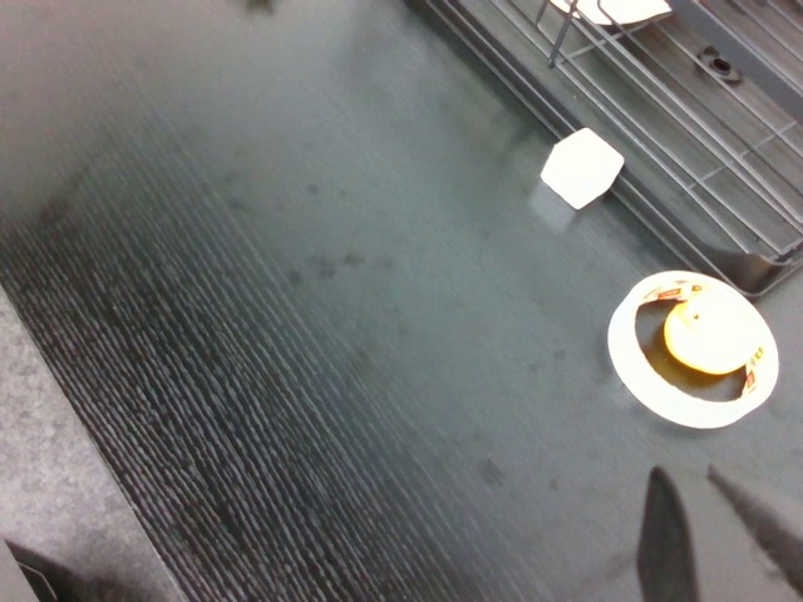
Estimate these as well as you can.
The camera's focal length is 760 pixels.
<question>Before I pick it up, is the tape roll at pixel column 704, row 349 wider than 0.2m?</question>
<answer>no</answer>
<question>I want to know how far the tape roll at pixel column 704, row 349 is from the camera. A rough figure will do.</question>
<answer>43cm, roughly.</answer>
